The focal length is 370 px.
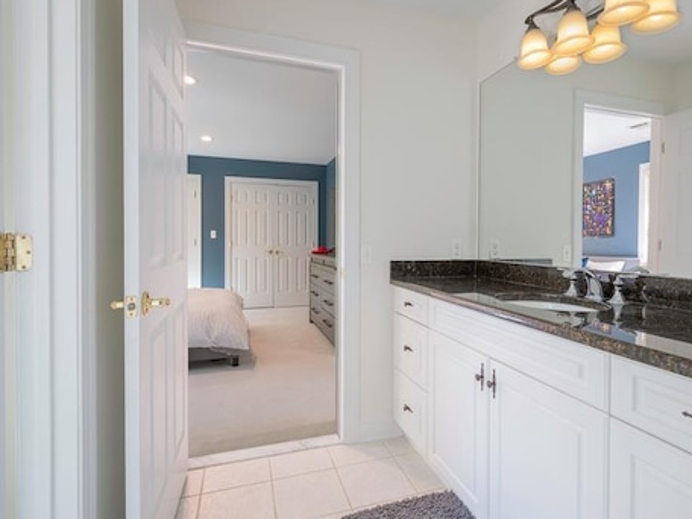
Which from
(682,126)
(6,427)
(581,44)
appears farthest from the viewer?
(581,44)

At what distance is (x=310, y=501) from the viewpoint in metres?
1.66

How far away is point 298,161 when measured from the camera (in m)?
6.21

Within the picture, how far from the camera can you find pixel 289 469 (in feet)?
6.20

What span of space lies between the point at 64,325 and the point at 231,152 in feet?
16.7

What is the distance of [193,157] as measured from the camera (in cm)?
586

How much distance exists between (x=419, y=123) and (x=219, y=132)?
10.9 ft

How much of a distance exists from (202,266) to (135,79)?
5294 millimetres

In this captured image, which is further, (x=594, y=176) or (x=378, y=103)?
(x=378, y=103)

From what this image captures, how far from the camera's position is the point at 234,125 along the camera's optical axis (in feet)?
14.1

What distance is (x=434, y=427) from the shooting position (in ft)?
5.47

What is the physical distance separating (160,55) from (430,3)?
1485 mm

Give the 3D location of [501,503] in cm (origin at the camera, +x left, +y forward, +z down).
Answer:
(-54, 126, 83)

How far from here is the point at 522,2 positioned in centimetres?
176

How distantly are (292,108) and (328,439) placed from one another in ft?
9.88

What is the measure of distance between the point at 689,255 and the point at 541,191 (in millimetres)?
801

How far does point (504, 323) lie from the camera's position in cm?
120

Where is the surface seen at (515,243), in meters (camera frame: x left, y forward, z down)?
(-0.97, 2.00, -0.09)

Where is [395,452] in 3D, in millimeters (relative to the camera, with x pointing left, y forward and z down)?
(-277, 1997, 1031)

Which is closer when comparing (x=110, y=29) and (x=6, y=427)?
(x=6, y=427)

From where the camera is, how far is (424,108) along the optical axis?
2.08 m

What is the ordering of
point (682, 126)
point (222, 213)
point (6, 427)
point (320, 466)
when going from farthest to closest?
point (222, 213)
point (320, 466)
point (682, 126)
point (6, 427)

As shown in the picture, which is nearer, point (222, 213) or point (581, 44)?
point (581, 44)
